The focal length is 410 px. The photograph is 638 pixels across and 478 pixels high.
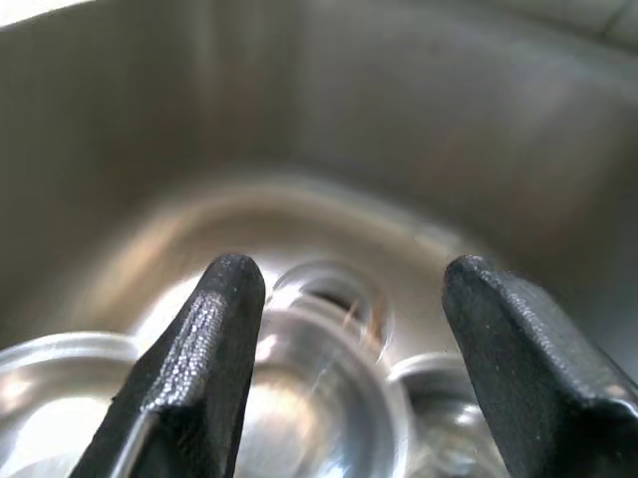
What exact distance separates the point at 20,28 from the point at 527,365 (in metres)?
0.303

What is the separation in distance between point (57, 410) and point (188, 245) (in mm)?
179

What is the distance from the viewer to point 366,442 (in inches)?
10.19

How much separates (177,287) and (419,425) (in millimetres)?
227

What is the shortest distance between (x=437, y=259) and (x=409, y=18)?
205mm

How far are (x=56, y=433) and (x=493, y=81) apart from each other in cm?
35.2

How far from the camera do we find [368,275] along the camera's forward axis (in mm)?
383

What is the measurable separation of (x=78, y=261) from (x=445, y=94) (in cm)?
32.0

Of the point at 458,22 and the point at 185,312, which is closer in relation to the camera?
the point at 185,312

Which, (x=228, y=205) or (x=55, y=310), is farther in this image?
(x=228, y=205)

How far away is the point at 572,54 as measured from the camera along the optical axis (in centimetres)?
27.2

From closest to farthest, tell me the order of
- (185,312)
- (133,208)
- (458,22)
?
(185,312) < (458,22) < (133,208)

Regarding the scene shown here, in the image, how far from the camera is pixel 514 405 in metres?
0.069

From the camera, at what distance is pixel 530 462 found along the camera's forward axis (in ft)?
0.211

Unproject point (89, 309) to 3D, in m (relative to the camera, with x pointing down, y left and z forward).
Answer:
(0.062, 0.188, 0.323)

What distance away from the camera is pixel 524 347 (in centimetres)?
6.6

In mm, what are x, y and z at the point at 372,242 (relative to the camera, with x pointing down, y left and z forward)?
(9, -50, 394)

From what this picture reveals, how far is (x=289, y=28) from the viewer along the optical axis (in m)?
0.306

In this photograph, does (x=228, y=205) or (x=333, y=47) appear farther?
(x=228, y=205)

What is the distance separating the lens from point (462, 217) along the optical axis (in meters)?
0.356

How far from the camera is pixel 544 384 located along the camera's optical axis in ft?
0.200

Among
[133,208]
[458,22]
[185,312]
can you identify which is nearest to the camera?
[185,312]

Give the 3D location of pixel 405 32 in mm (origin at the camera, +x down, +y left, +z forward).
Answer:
(-145, -60, 289)
